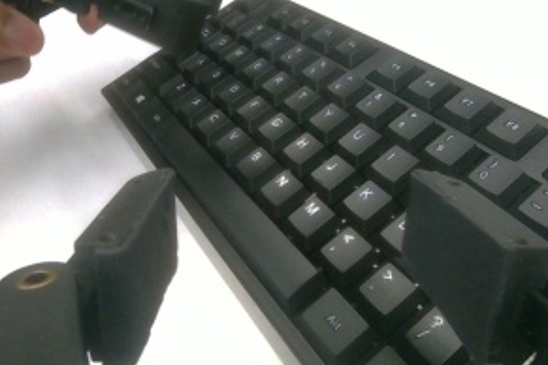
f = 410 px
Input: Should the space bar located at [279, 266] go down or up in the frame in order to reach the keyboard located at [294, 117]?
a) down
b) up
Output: b)
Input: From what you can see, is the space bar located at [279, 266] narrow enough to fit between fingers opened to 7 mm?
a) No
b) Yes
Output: a)
